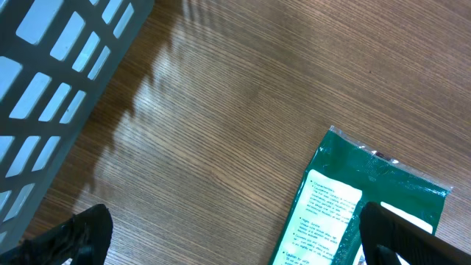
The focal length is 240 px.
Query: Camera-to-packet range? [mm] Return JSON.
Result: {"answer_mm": 229}
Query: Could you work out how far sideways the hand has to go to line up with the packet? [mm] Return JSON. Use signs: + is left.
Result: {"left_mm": -112}
